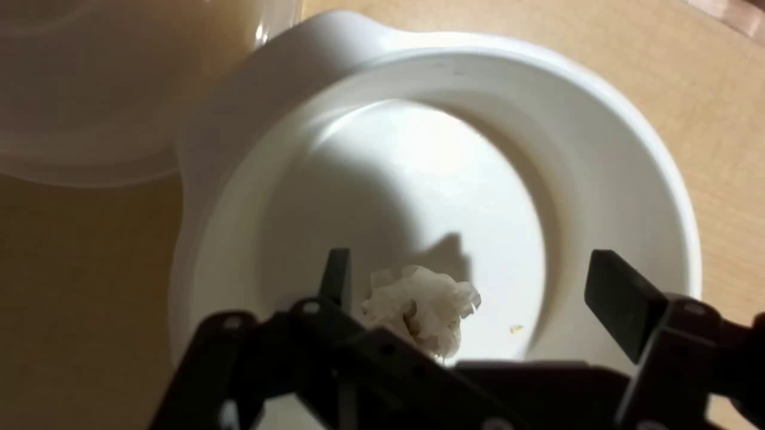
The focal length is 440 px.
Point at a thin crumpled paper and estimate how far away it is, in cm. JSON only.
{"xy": [439, 304], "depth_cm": 21.6}
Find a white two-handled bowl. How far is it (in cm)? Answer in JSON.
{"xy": [597, 150], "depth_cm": 19.8}
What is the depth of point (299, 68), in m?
0.145
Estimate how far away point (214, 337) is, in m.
0.102
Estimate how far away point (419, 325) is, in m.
0.214
